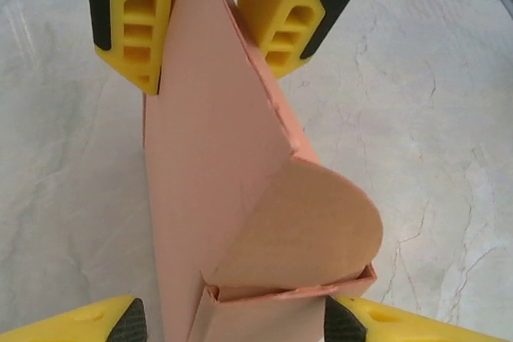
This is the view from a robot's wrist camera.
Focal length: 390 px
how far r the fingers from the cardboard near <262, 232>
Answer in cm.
~3.3 cm
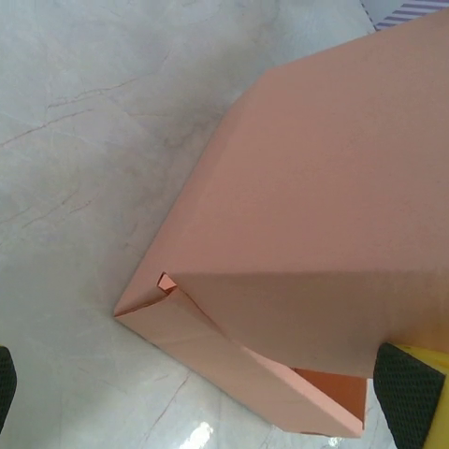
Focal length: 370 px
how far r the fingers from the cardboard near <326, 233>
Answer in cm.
~4.7 cm
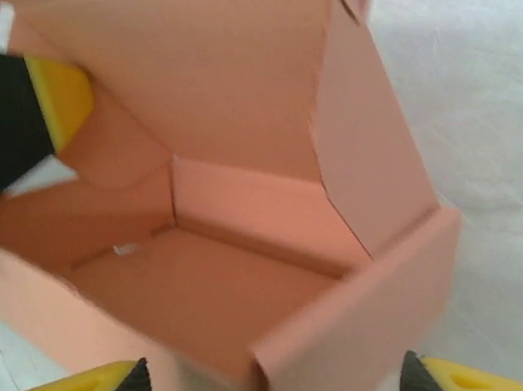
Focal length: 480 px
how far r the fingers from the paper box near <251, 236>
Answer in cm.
~13.2 cm
